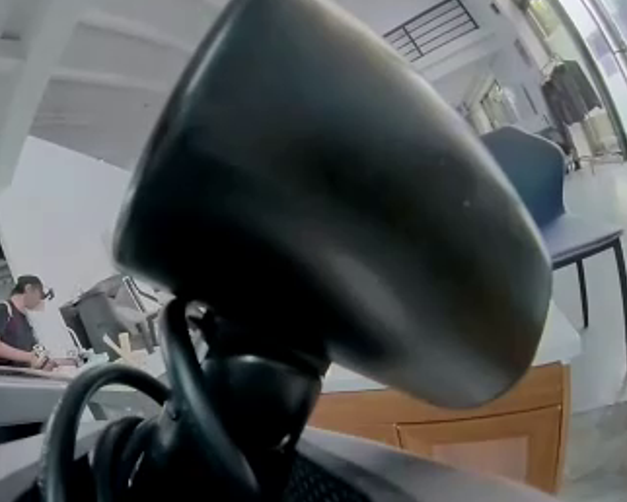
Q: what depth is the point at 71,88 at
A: around 14.9 feet
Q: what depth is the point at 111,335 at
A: around 6.3 feet
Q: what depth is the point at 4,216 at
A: around 5.8 feet
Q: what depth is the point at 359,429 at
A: around 1.8 feet
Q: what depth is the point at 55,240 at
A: around 7.8 feet
